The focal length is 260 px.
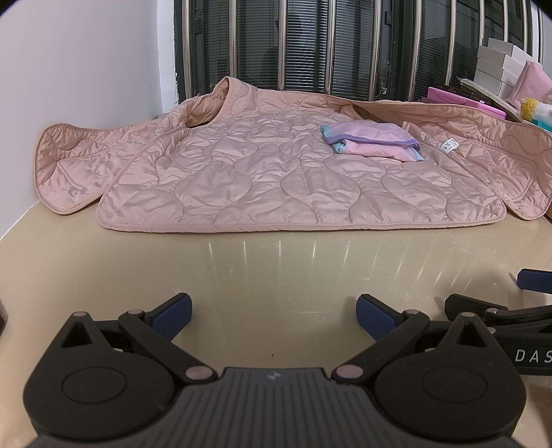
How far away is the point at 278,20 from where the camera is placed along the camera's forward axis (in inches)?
20.06

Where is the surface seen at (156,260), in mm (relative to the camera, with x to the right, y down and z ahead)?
(-91, 20, 185)

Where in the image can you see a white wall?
(69,68)

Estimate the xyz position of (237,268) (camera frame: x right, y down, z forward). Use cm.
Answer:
(-2.6, 2.4, 18.0)

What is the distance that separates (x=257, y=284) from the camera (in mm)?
169

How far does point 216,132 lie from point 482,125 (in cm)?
55.9

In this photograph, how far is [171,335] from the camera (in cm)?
11.2

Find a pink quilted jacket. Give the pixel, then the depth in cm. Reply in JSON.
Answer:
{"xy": [262, 179], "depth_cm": 27.6}

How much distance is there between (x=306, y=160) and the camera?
0.323 meters

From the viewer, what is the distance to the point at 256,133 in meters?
0.423

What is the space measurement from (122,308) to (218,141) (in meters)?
0.302

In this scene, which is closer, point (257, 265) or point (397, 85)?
point (257, 265)

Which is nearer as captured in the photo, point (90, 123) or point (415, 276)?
point (415, 276)

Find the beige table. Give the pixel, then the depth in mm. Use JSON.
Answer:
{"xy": [276, 272], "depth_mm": 178}

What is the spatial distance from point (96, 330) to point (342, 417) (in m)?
0.078

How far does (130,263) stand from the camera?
0.181 metres

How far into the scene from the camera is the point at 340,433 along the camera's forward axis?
0.038m

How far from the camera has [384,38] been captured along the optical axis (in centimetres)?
58.7

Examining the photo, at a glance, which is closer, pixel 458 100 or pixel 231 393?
pixel 231 393

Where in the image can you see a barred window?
(310,45)

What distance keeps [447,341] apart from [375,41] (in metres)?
0.774
